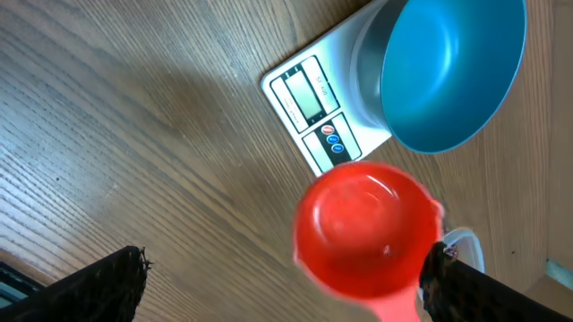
**Is the white scale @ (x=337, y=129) beyond where the jaws end up after a 35cm advance along their pointing direction?**
No

**What's the left-right separation from the fingertips to the blue bowl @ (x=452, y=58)?**
Right: 18.2cm

**Quick one: in the hand's frame, is the blue bowl up or down from the tool line, and how far?**
Up: 3.4cm

**Compute the distance along the gripper's forward axis from the finger tips to the scoop @ (x=369, y=219).**
Around 3.7cm

**How much does the wrist need to advance for the fingertips to be even with the blue bowl?**
Around 26.6cm

